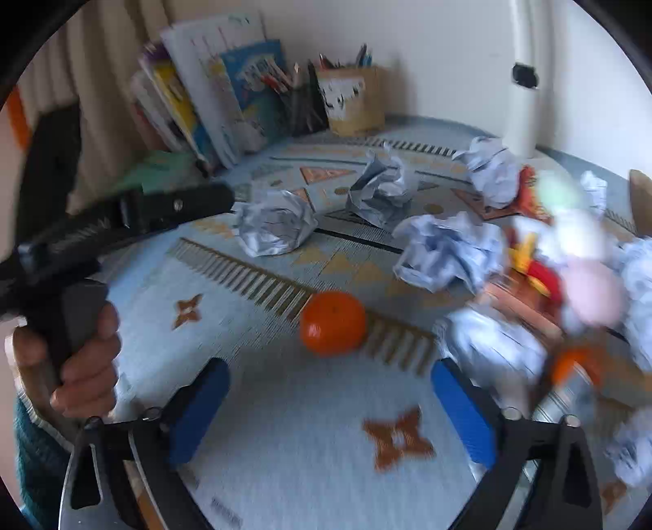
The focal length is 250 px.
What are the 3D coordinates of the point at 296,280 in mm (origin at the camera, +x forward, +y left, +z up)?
(182, 23, 4)

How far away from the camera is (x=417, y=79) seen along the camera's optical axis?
0.264 m

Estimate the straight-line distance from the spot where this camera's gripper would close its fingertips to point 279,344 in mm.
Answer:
40

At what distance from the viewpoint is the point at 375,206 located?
0.174 m

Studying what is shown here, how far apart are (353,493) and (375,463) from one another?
20 mm

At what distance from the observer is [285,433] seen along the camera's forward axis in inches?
4.68

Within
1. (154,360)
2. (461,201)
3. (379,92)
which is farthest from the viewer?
(379,92)

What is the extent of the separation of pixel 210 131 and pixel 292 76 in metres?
0.158

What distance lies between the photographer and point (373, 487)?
9.3 centimetres

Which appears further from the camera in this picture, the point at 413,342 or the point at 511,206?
the point at 511,206

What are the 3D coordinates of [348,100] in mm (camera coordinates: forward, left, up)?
(273, -27, 254)

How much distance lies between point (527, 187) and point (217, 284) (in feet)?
0.935

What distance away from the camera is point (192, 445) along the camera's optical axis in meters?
0.067

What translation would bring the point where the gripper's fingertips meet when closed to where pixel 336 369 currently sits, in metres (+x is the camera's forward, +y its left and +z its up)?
(0.008, -0.003, -0.010)

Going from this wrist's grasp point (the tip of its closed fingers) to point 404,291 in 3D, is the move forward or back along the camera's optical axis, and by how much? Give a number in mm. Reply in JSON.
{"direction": "forward", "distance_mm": 29}

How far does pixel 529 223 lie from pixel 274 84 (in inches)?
16.59

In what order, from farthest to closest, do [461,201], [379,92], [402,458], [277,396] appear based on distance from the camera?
[379,92] → [461,201] → [277,396] → [402,458]

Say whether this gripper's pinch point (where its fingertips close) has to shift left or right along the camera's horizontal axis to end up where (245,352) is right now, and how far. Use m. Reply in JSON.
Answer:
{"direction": "left", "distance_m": 0.056}

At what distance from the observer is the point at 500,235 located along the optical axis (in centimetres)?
11.2

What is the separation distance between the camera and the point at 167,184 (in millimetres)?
321

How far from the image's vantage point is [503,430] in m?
0.054

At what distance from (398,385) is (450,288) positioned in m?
0.072

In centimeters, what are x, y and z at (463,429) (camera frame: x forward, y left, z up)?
(7.2, -5.0, -5.2)

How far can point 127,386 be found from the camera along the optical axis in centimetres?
15.3

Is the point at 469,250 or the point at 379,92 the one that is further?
the point at 379,92

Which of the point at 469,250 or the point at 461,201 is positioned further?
the point at 461,201

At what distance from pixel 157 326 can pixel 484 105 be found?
19.03 inches
